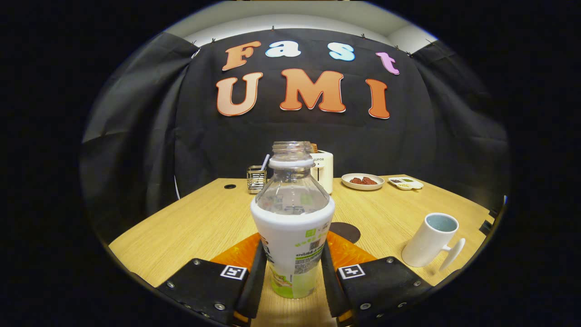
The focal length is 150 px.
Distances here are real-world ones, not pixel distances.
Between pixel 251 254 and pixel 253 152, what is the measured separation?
69.7 cm

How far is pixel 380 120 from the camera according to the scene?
73.1cm

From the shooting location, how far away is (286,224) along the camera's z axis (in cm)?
7.9

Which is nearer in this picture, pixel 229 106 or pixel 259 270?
pixel 259 270

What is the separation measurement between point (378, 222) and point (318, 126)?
58.7cm

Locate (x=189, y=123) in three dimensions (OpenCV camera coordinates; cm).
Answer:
(-61.3, -30.9, 67.2)

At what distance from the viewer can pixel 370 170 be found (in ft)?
2.60

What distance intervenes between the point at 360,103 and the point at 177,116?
43.46 inches

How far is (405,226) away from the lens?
0.831 ft

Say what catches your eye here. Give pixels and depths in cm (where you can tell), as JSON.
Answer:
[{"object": "toaster", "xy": [325, 170], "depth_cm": 46.4}, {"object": "coaster", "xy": [347, 231], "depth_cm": 26.8}, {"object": "table", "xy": [181, 227], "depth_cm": 24.9}, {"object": "cup", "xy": [431, 240]}]

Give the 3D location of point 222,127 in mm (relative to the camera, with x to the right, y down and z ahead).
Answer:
(-390, -257, 708)

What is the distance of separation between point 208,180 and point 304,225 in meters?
0.86

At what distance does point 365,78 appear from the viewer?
67.1cm

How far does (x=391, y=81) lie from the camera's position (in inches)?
26.68

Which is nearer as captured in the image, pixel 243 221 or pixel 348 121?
pixel 243 221

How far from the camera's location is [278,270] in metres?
0.10

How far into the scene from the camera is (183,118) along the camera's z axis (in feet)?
2.17

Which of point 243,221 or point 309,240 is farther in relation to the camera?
point 243,221
